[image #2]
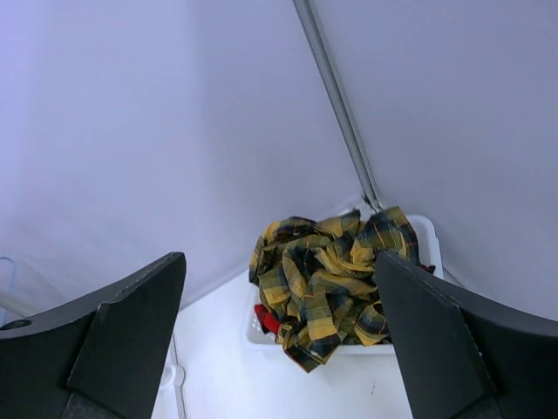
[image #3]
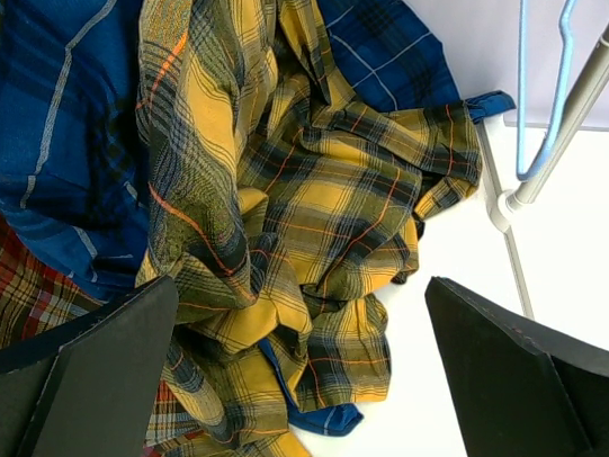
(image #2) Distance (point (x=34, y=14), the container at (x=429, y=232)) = 700 mm
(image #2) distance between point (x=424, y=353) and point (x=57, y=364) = 92 mm
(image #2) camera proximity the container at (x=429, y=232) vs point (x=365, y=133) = The container at (x=429, y=232)
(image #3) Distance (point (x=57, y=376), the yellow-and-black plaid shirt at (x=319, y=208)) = 384 mm
